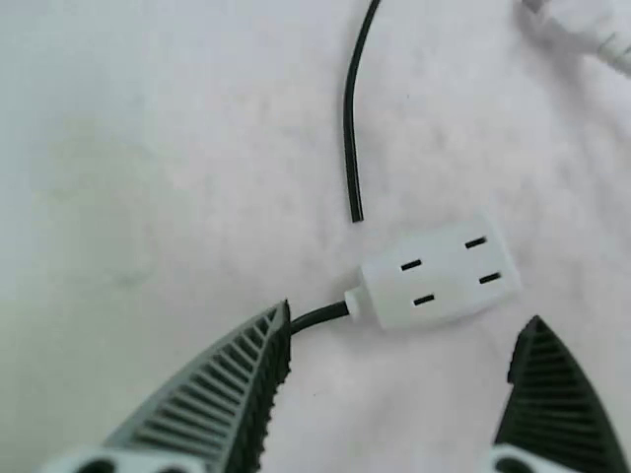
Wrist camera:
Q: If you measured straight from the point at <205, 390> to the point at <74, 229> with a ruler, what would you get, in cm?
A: 12.6 centimeters
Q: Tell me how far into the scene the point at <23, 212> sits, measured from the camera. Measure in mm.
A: 188 millimeters, roughly.
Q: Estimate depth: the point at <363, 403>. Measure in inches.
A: I'd estimate 6.2 inches.
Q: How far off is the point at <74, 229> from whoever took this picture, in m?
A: 0.183 meters, roughly.
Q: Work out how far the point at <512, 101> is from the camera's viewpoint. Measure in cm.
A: Estimated at 16.1 centimeters.
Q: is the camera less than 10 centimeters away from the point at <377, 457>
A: no
